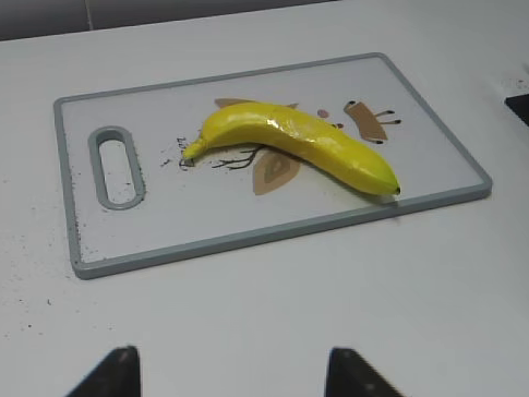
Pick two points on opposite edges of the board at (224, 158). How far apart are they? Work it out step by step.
Physical size ≈ 35.8 cm
Endpoints: (64, 191), (436, 116)
Size in the image = √((436 − 64)² + (191 − 116)²) = 379 px
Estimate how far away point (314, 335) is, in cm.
37.9
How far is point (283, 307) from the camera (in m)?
0.40
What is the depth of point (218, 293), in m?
0.40
